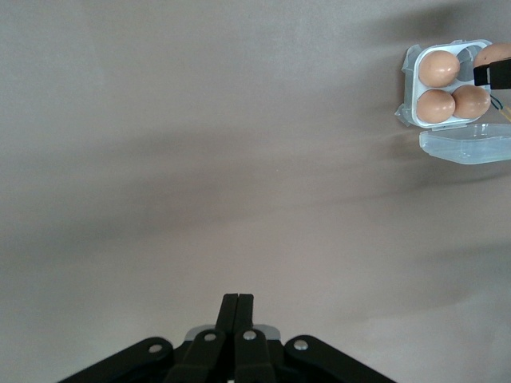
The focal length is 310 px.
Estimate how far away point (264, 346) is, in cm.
11.1
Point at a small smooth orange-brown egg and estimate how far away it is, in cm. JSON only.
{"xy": [435, 104], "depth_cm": 38.1}
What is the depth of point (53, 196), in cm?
42.9
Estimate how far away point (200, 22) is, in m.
0.367
